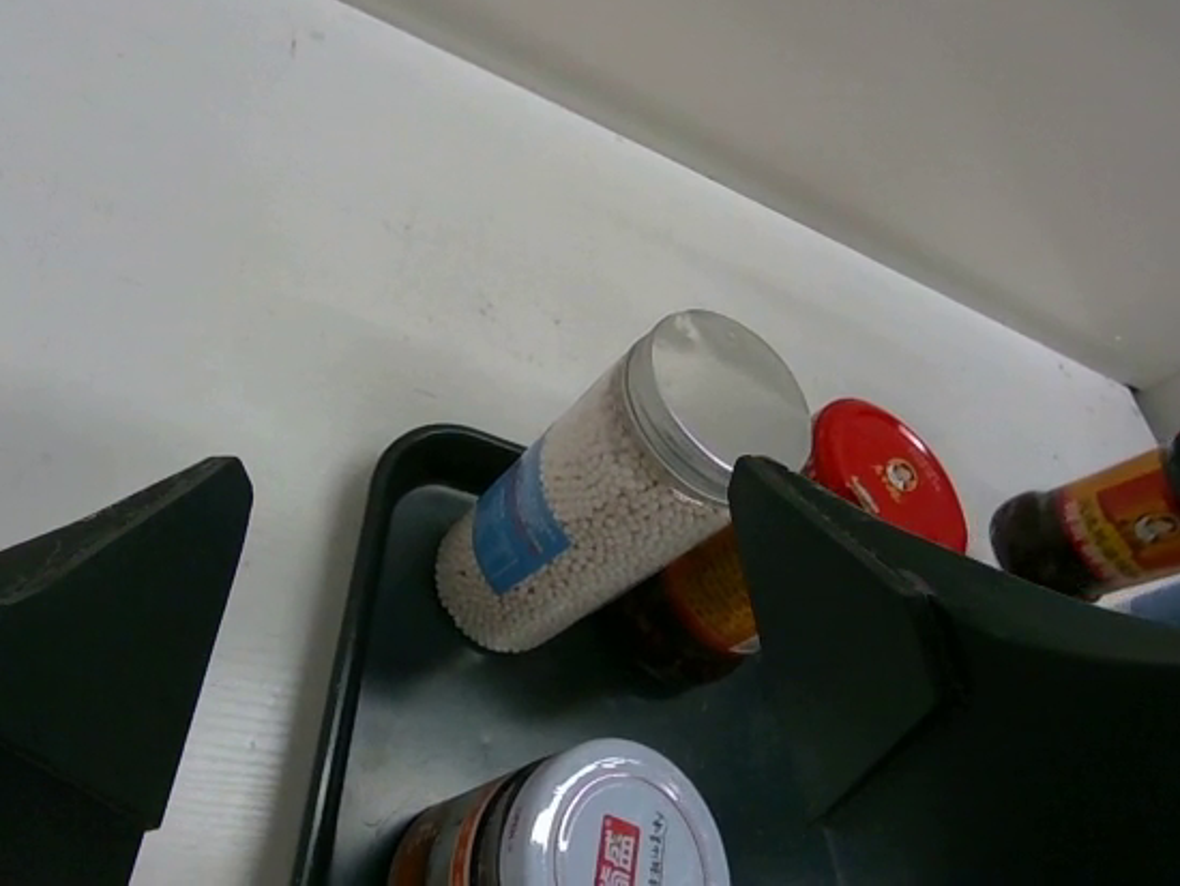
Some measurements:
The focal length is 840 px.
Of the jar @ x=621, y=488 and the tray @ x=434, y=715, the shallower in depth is the jar.
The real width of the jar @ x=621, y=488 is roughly 0.05 m.
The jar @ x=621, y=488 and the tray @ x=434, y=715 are 0.12 m apart.
